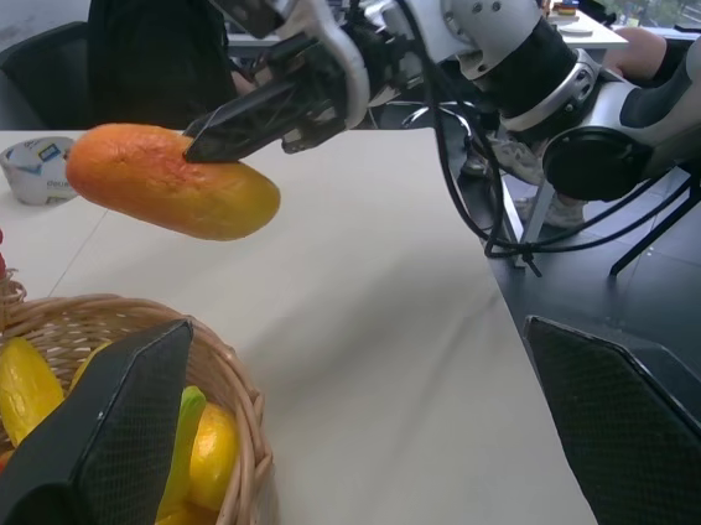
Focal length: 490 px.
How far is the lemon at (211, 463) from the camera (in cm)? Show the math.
True span ≈ 4.6 cm
Endpoints: (200, 505), (225, 411)
Span in pixels = √((225 - 200)² + (505 - 411)²) = 97 px
Distance from the camera = focal length · true span / span in pixels = 490 · 4.6 / 97 = 23.2 cm
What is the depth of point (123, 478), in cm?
6.6
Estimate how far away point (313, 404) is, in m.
0.326
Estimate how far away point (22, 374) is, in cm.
23.1
